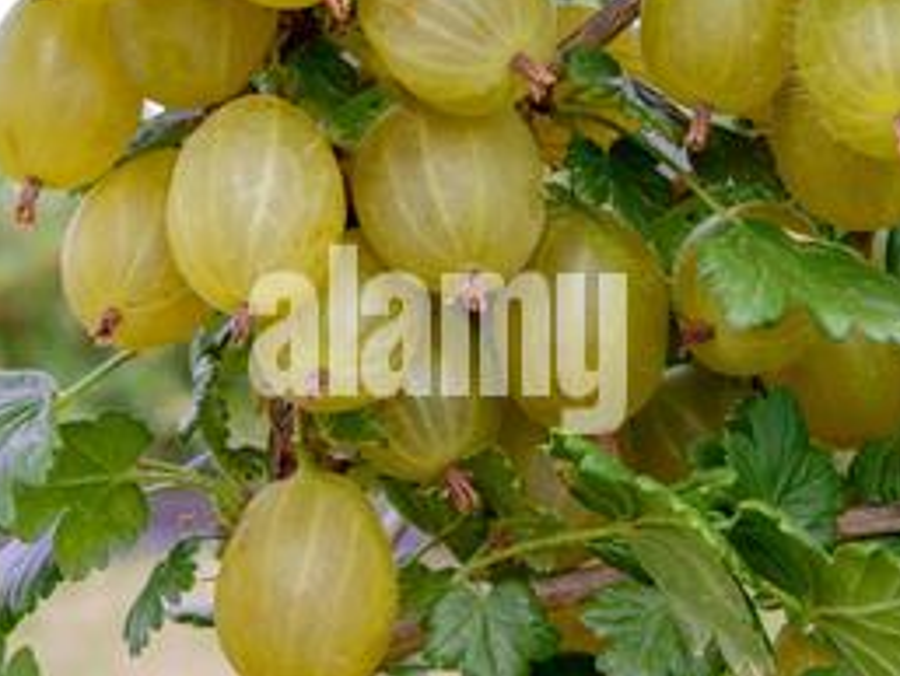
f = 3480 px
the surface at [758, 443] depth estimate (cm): 40.5
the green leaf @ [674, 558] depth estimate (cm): 39.1
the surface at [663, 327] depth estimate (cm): 41.5
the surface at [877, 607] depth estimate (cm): 39.3
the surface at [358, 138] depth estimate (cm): 40.3
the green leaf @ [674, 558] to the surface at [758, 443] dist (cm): 2.2
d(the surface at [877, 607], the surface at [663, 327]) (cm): 4.5
